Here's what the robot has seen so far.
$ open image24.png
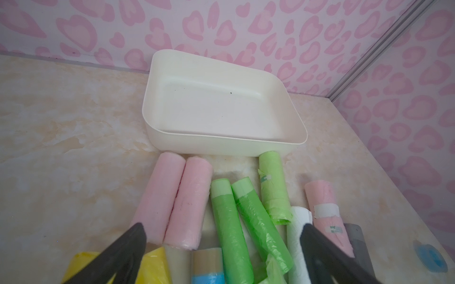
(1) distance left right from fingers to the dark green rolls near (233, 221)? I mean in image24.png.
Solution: right by 1.8 centimetres
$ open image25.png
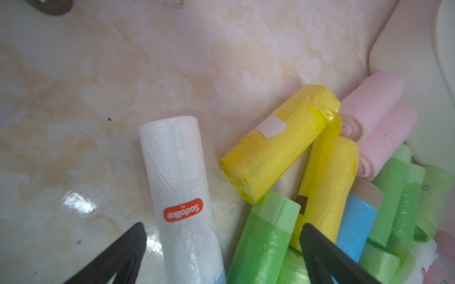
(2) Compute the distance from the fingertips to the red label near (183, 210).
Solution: 3.2 centimetres
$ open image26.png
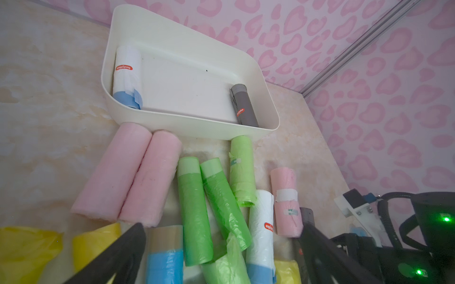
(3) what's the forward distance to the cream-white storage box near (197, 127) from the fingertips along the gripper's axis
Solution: 21.2 centimetres
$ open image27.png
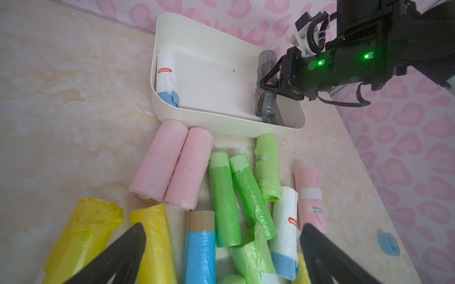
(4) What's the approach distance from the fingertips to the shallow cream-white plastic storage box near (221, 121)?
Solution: 22.7 centimetres
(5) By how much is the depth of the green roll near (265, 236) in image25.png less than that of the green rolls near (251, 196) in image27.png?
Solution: 14.6 centimetres
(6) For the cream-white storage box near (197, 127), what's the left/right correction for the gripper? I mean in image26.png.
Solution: left by 4.7 centimetres
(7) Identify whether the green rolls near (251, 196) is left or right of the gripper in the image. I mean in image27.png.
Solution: right
